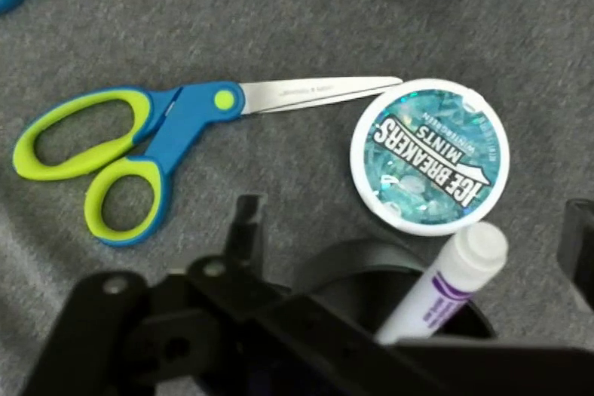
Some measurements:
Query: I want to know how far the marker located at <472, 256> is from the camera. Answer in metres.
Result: 0.148 metres
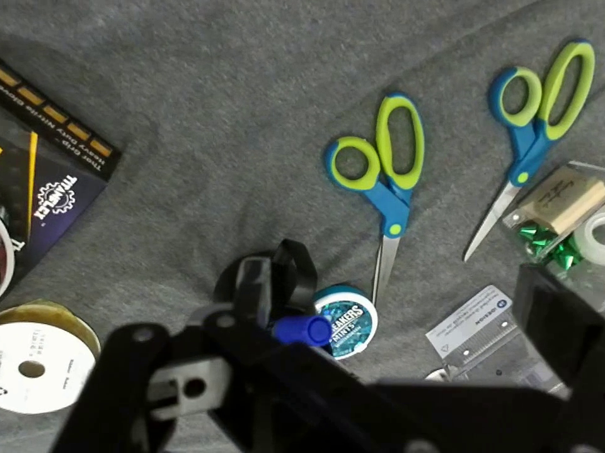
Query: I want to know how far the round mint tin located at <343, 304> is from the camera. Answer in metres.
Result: 0.424 metres
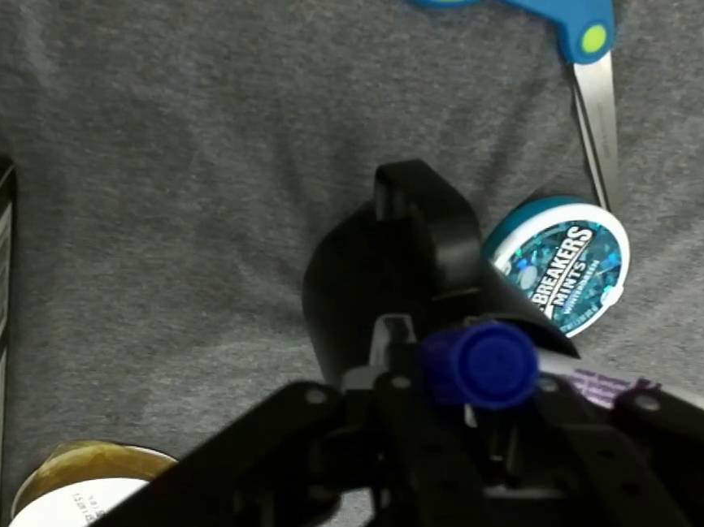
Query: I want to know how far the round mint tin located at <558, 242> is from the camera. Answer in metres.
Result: 0.281 metres
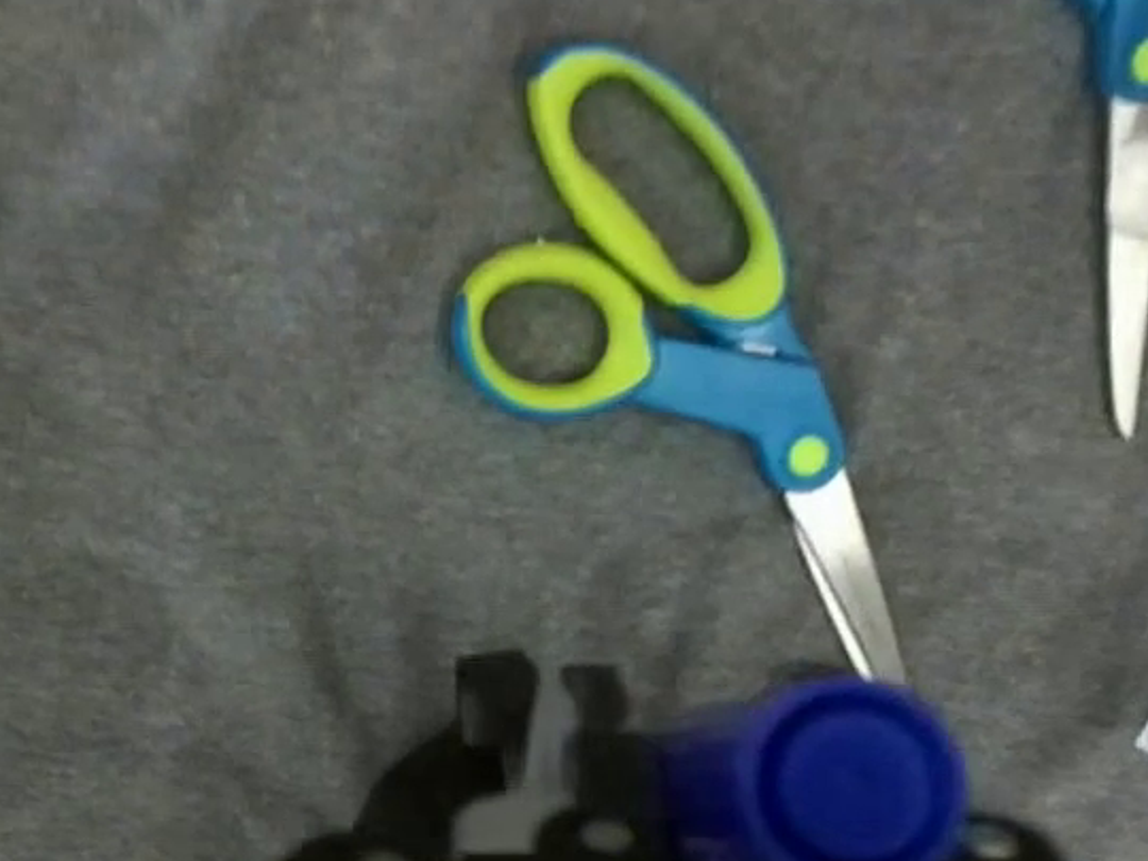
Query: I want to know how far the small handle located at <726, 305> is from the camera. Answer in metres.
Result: 0.383 metres
